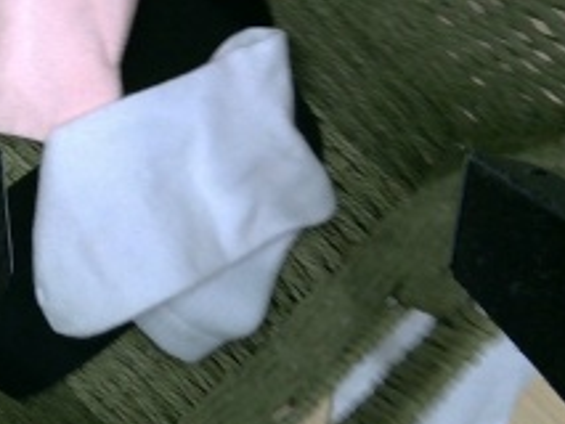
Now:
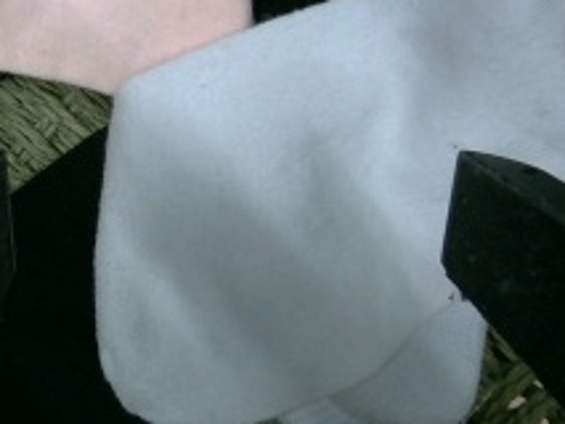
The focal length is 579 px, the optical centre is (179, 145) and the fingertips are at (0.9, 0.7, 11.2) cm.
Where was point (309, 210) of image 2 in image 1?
[152, 197]
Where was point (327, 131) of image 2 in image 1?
[163, 153]
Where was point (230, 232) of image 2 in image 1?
[109, 211]
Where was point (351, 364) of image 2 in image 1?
[177, 282]
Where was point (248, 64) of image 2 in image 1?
[118, 119]
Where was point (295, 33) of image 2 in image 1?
[144, 101]
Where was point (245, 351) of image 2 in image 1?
[117, 279]
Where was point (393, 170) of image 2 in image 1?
[204, 175]
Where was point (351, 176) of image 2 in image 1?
[179, 178]
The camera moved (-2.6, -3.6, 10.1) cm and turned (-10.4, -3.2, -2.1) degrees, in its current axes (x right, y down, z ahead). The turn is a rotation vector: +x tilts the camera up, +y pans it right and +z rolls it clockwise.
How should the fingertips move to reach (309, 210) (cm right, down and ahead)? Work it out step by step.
Match in image 1: (152, 197)
Lens distortion: small
Without the rotation = (152, 197) rotated by (10.4, 3.2, 2.1) degrees = (184, 91)
Shift in x = 184 - 309 = -125 px
Pixels from centre = 184 - 179 = 5 px
Depth = (focal length * move right - pixels from centre * move ahead) / shift = (579 * (-2.6) - 5 * 10.1) / (-125) = (-1505.4 - 50.5) / (-125) = -1555.9 / (-125) = 12.4 cm
Right of the camera = (x - centre x) * depth / focal length = (309 - 179) * 12.4 / 579 = 2.8 cm
Down from the camera = (y - centre y) * depth / focal length = (210 - 145) * 12.4 / 579 = 1.4 cm
Offset = (right, down, depth) - fingertips = (2.8, 1.4, 12.4) - (0.9, 0.7, 11.2) = (1.9, 0.7, 1.2) cm
Between the fingers? maybe
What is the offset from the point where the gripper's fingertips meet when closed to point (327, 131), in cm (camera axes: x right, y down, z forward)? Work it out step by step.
Match in image 1: (163, 153)
Lens distortion: small
Without the rotation = (163, 153) rotated by (10.4, 3.2, 2.1) degrees = (197, 47)
Shift in x = 197 - 327 = -130 px
Pixels from centre = 197 - 179 = 18 px
Depth = (focal length * move right - pixels from centre * move ahead) / shift = (579 * (-2.6) - 18 * 10.1) / (-130) = (-1505.4 - 181.8) / (-130) = -1687.2 / (-130) = 13.0 cm
Right of the camera = (x - centre x) * depth / focal length = (327 - 179) * 13.0 / 579 = 3.3 cm
Down from the camera = (y - centre y) * depth / focal length = (131 - 145) * 13.0 / 579 = -0.3 cm
Offset = (right, down, depth) - fingertips = (3.3, -0.3, 13.0) - (0.9, 0.7, 11.2) = (2.4, -1.0, 1.8) cm
Between the fingers? no
